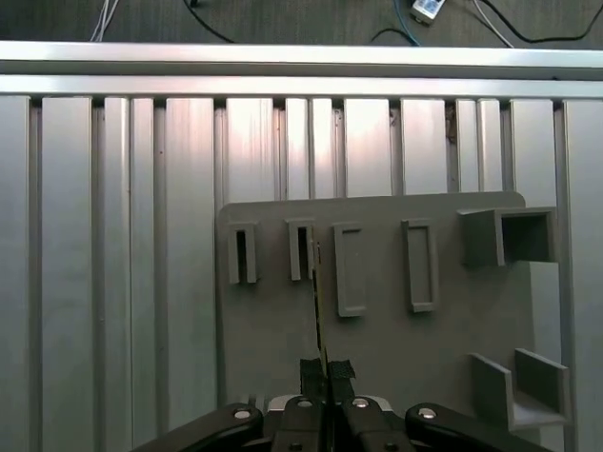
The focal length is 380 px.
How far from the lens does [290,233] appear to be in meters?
0.22

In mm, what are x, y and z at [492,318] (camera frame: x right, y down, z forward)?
(128, 62, 250)

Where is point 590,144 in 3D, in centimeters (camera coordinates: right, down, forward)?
(20.7, -5.9, 26.9)

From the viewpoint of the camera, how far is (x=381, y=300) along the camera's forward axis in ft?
0.81

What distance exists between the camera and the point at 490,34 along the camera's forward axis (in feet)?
3.78

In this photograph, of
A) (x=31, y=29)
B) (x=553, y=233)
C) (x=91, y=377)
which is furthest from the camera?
(x=31, y=29)

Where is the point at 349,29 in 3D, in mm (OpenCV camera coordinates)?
(141, -584, 1121)

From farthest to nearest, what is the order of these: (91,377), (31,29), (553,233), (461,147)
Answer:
1. (31,29)
2. (461,147)
3. (91,377)
4. (553,233)

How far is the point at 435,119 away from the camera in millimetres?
263

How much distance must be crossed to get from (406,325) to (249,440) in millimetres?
166

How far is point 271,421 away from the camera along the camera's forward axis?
0.11 m

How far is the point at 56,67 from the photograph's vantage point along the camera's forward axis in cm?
24.8

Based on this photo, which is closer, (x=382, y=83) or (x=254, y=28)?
(x=382, y=83)

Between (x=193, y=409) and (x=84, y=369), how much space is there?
0.07 metres

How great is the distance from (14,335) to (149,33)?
109.0 cm

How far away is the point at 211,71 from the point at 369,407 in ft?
0.76

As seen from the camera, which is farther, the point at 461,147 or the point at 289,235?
the point at 461,147

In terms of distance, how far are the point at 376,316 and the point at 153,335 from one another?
14.5cm

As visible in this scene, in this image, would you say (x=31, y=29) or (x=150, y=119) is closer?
(x=150, y=119)

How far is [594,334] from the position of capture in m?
0.26

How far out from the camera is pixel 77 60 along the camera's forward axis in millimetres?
247

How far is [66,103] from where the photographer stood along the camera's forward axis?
0.810 feet

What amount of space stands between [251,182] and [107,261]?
0.11m
